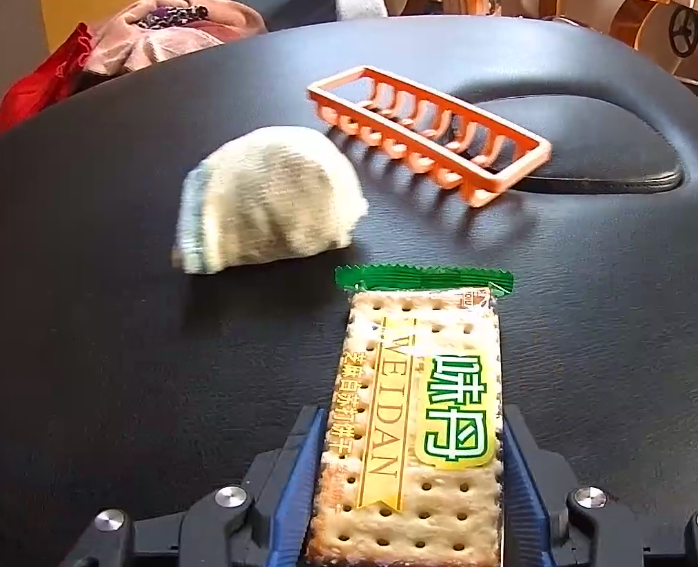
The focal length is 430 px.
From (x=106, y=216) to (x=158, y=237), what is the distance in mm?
57

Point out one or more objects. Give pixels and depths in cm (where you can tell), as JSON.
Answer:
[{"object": "orange slotted basket", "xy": [430, 131]}, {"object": "rolled pale cloth", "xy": [272, 211], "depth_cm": 15.8}, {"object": "green-edged cracker packet", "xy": [420, 428], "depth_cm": 10.3}]

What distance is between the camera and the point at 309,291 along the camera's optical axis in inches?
6.62

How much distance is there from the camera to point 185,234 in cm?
16.4

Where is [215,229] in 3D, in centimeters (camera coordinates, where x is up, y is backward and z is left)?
(2.2, -16.3, 5.4)

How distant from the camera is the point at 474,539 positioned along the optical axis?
0.081m

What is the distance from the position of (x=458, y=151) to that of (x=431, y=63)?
0.448 ft

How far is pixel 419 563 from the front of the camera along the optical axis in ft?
0.260

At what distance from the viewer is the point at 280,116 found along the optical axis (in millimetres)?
267

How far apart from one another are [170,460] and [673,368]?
188 mm

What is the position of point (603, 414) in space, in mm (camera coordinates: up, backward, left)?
(-44, -120, -85)

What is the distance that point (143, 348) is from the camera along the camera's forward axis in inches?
6.37

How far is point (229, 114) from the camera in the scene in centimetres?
28.3

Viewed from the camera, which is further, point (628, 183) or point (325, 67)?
point (325, 67)

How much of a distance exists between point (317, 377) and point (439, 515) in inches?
2.71

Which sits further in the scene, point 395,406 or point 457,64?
point 457,64

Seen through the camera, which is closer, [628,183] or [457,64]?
[628,183]

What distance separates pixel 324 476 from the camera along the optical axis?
9.9 cm
